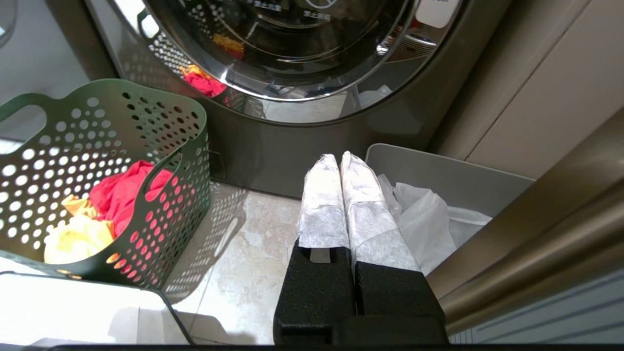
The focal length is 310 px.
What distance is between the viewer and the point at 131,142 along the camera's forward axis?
0.753m

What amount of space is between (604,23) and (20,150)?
35.37 inches

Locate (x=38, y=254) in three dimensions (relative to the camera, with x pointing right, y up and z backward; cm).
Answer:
(-53.4, -15.8, -60.9)

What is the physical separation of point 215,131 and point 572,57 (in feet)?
2.109

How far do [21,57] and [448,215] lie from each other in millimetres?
948

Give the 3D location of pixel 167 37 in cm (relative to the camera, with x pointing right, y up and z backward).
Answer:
(-24.6, 22.8, -53.1)

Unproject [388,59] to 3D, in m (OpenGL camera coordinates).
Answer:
(0.117, 0.180, -0.500)

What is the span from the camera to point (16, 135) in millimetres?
812

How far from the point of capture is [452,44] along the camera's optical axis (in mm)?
476

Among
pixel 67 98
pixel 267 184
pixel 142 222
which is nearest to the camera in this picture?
pixel 142 222

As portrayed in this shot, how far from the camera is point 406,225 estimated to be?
2.041 ft

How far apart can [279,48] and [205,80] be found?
0.528 ft

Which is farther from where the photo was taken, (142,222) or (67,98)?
(67,98)

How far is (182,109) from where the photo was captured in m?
0.658

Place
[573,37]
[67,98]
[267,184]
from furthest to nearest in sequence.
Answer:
1. [267,184]
2. [67,98]
3. [573,37]

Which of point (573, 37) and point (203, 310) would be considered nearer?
point (573, 37)

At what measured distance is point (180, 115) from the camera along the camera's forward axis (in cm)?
67.3

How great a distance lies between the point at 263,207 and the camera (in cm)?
85.5

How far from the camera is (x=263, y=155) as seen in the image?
0.747 meters

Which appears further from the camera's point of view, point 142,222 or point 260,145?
point 260,145

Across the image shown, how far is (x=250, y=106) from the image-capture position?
60.8 centimetres

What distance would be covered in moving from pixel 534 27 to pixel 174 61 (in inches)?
22.46

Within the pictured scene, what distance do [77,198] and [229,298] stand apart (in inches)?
15.35
